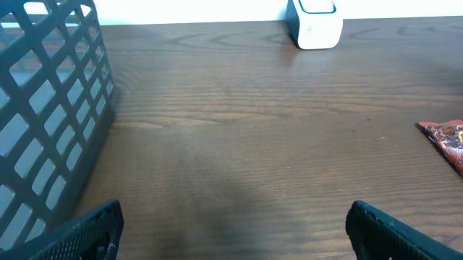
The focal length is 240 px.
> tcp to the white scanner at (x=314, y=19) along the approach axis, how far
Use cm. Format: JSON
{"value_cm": 40.4}
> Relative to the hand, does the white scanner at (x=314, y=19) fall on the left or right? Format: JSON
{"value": "right"}
